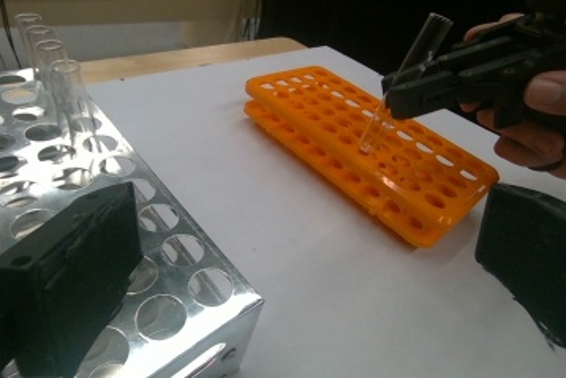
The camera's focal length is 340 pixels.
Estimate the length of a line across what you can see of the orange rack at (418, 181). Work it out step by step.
True span ≈ 24.0 cm
Edge pixels: (260, 77), (465, 214)
Apparent span = √((465 − 260)² + (214 − 77)²) = 247 px
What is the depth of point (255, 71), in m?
0.500
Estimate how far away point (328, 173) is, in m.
0.320
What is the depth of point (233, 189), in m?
0.307
